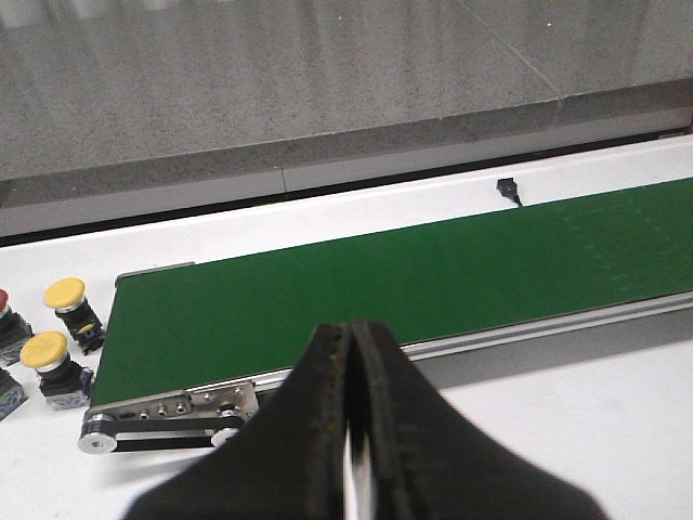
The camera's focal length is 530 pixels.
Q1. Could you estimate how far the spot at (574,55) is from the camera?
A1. I'd say 77.9 centimeters.

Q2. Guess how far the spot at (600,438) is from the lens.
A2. It's roughly 43.6 centimeters from the lens.

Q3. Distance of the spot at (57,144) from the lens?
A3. Approximately 69.6 centimeters.

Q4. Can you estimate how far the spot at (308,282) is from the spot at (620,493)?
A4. About 30.4 centimeters.

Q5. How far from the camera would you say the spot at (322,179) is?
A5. Close to 71.7 centimeters.

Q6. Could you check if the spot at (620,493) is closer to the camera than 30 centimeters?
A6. No.

